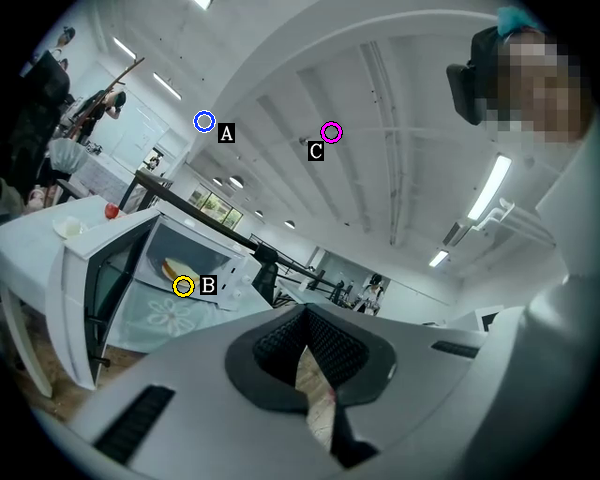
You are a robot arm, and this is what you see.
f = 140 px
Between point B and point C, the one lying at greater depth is point C.
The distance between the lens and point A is 1.71 m.
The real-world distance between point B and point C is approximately 3.07 m.
